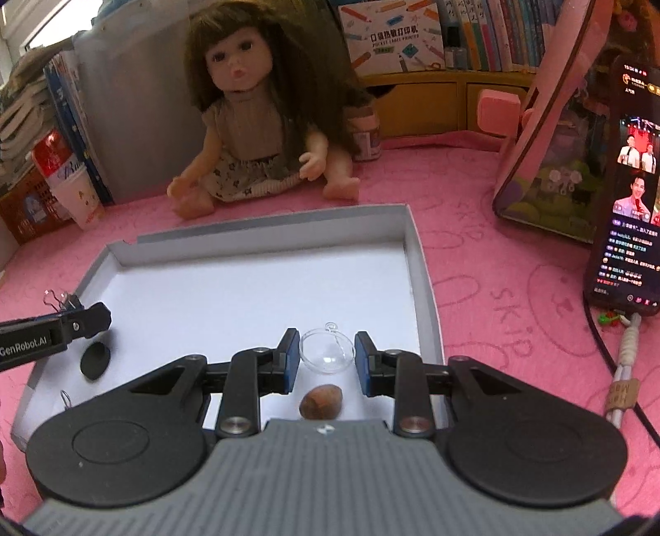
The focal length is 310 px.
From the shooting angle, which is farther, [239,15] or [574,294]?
[239,15]

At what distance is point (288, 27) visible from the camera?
22.3cm

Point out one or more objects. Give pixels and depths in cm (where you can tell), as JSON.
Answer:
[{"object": "lit phone", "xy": [627, 185]}, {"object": "brown nut", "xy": [321, 401], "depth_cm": 14.3}, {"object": "clear glass bauble", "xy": [327, 352]}]

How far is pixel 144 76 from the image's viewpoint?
32.0 cm

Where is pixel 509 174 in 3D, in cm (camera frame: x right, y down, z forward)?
(14.0, -6.8, 20.0)

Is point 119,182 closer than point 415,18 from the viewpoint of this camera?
No

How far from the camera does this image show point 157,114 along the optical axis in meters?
0.356

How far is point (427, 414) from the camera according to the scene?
0.060 meters

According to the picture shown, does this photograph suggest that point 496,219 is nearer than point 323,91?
Yes

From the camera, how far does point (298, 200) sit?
0.304 m

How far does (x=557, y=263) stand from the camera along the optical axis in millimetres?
188

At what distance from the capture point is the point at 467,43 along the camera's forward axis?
0.899ft

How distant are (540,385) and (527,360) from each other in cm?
1.8

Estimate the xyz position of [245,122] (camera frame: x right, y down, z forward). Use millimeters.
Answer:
(-86, -148, 292)

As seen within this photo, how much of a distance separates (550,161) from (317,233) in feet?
0.626

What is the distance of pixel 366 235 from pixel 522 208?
0.430 ft

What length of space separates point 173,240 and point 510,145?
0.315m

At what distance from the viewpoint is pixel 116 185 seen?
0.410 metres
